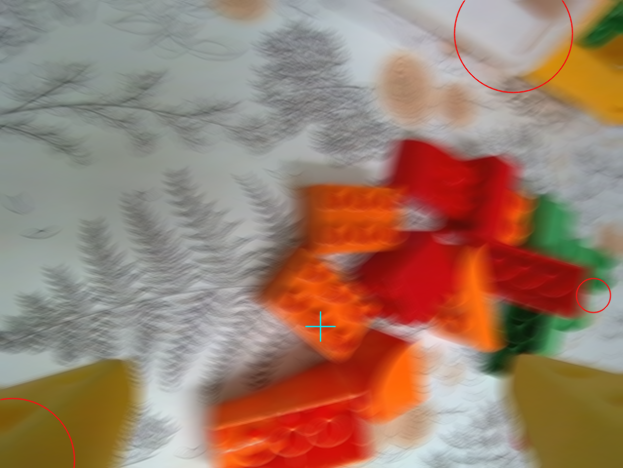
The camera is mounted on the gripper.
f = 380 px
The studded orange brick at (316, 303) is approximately 3.1 centimetres in width.
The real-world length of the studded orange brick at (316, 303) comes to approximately 5.1 centimetres.
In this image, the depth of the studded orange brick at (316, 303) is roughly 17.1 centimetres.
